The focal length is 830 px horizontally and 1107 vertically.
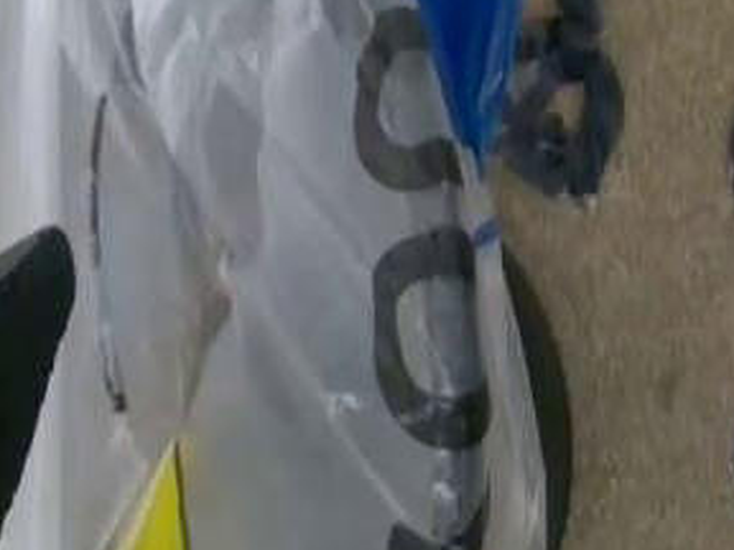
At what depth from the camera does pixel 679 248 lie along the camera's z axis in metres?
0.38

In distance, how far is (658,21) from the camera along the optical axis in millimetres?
396

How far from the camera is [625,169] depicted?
0.39 metres

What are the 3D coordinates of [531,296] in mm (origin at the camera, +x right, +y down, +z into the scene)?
(78, 7, 402)

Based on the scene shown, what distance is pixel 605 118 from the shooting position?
1.310 feet

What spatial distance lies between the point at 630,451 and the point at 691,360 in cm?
4.1

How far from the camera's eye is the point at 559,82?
0.41 m

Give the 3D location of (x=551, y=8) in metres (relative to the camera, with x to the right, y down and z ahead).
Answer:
(0.091, -0.099, 0.412)

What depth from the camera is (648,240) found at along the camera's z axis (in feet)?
1.27

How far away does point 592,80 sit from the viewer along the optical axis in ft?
1.32

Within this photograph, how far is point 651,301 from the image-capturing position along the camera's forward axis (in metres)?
0.38

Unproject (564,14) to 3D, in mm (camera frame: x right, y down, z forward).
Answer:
(97, -97, 409)

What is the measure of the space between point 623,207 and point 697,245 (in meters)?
0.04

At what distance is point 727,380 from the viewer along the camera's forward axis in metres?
0.37
